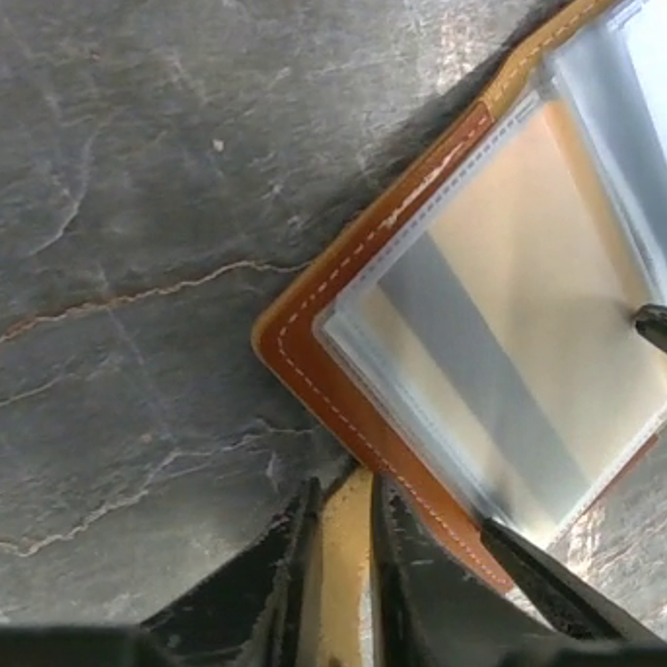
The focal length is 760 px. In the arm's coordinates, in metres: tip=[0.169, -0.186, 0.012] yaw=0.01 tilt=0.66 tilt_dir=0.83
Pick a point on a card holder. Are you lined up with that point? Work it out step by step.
Card holder: at (491, 380)
Spot straight below the gripper: (336, 494)
Gap right in the image ≈ 0.035 m
Gap up in the image ≈ 0.018 m
Image right, in the arm's axes = (cos(yaw), sin(yaw)) = (cos(0.01), sin(0.01)) = (1.000, 0.010)
Image up, in the arm's axes = (-sin(yaw), cos(yaw)) = (-0.010, 1.000)
Move = gap right * image right + gap up * image up = 0.035 * (1.000, 0.010) + 0.018 * (-0.010, 1.000) = (0.035, 0.018) m
Target = tip + move = (0.169, -0.186) + (0.035, 0.018) = (0.204, -0.168) m
Distance to move = sqrt(0.035^2 + 0.018^2) = 0.039 m
Lined up (within 0.02 m)? 0.039 >= 0.02, so no
